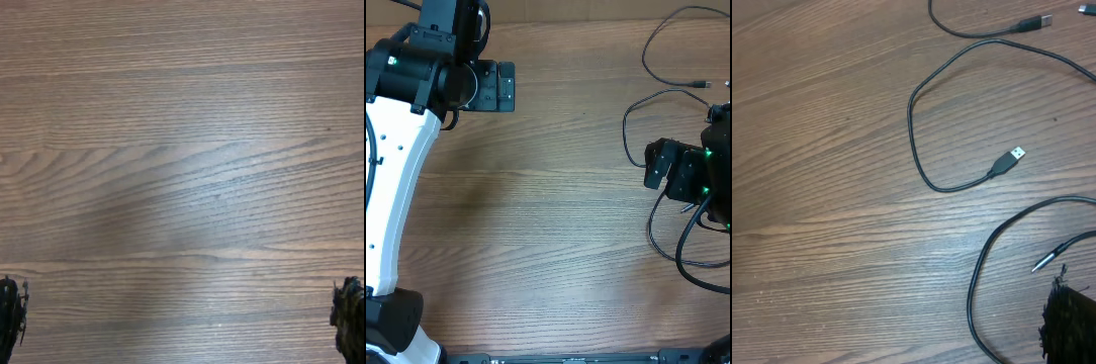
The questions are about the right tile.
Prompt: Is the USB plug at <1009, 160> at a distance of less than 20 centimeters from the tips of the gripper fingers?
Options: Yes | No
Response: No

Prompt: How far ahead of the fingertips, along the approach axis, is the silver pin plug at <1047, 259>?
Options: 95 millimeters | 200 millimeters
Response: 200 millimeters

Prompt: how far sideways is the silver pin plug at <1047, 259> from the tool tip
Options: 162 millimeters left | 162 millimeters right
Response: 162 millimeters right

